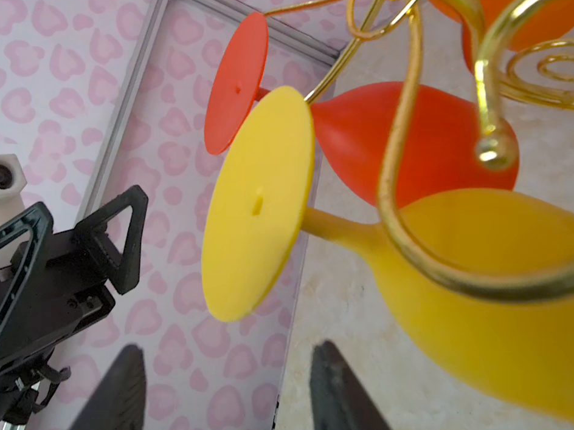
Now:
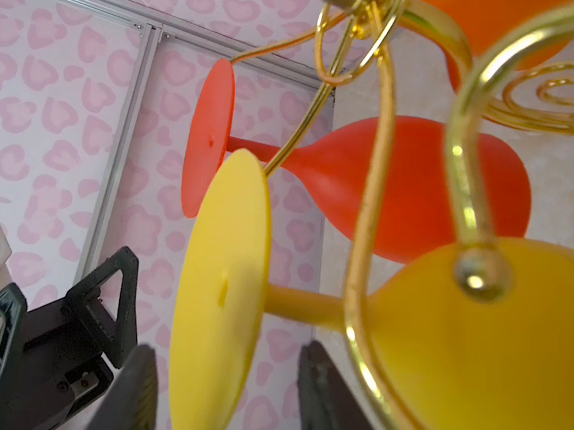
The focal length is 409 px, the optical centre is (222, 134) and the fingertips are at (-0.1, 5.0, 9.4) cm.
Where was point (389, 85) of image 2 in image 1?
[418, 39]
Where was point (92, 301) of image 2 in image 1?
[100, 234]
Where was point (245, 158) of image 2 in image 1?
[288, 92]
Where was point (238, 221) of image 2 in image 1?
[277, 147]
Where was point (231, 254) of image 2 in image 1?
[267, 175]
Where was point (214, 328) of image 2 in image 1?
[248, 232]
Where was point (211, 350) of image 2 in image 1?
[245, 251]
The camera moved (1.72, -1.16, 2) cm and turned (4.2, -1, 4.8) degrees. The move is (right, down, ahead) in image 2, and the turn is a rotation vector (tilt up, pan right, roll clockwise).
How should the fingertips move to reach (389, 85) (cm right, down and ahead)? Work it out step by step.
Same point in image 1: (418, 39)
Lens distortion: small, but non-square pixels can throw off triangulation
Estimated depth ≈ 10.7 cm
Right of the camera = (x - centre x) × depth / focal length = (389 - 222) × 10.7 / 409 = 4.4 cm
Down from the camera = (y - centre y) × depth / focal length = (85 - 134) × 10.7 / 409 = -1.3 cm
From the fingertips = (right, down, depth) - fingertips = (4.4, -1.3, 10.7) - (-0.1, 5.0, 9.4) = (4.5, -6.3, 1.3) cm
Between the fingers? no
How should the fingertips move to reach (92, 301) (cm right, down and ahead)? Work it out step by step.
Same point in image 1: (100, 234)
Lens distortion: small
With the camera's turn undone = (100, 234) rotated by (-4.2, 1, -4.8) degrees = (115, 276)
Disparity in y = 276 - 301 = -25 px
Pixels from centre = 276 - 134 = 142 px
Depth = (focal length × move down - pixels from centre × move ahead) / disparity = (409 × (-1.16) - 142 × 2) / (-25) = (-474.44 - 284) / (-25) = -758.44 / (-25) = 30.3 cm
Right of the camera ≈ -9.6 cm
Down from the camera ≈ 11.6 cm
From the fingertips = (right, down, depth) - fingertips = (-9.6, 11.6, 30.3) - (-0.1, 5.0, 9.4) = (-9.5, 6.6, 20.9) cm
Between the fingers? no
